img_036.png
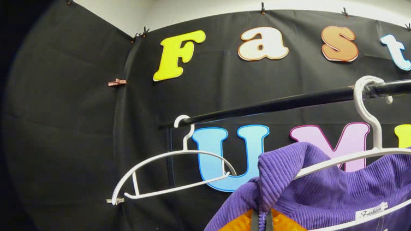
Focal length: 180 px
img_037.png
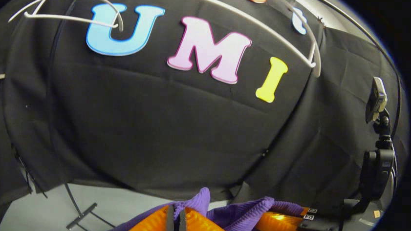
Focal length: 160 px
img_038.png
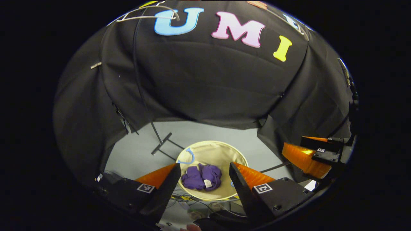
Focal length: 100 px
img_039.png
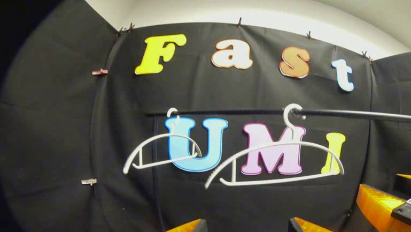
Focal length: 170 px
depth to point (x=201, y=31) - 1.02 m
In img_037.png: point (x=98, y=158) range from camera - 0.69 m
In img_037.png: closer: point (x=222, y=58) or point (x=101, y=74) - Point (x=101, y=74)
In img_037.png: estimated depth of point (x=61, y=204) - 0.49 m
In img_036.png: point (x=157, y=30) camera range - 1.06 m
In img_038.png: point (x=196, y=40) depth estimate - 0.46 m
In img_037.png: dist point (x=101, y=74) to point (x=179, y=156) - 0.62 m
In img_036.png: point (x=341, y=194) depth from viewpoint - 0.13 m
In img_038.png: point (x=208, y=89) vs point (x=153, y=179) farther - Point (x=208, y=89)
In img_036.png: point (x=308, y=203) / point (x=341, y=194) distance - 0.04 m
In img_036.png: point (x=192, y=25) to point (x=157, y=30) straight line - 0.28 m
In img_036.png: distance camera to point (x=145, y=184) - 0.84 m
